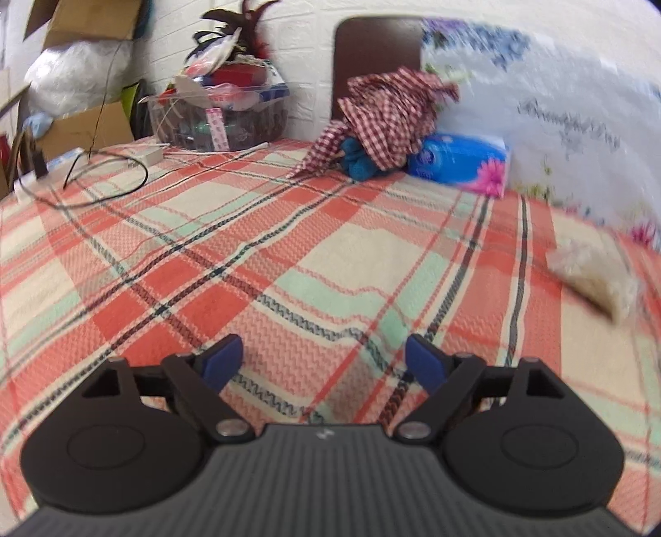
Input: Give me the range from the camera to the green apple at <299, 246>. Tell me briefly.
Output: No green apple in view, so I can't say.
Input: does the camera sit more than 50 cm from the spot at <536, 169>
Output: No.
Input: Locate a checked red cloth with one point.
Output: <393, 111>
Input: Compare the depth of the floral board at <557, 123> and the spot at <421, 36>. Which is farther? Tell me briefly.
Output: the spot at <421, 36>
Input: Where in the image can you see a blue tissue pack?
Output: <459, 163>
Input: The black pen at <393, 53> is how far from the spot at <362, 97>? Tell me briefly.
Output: I don't see a black pen.
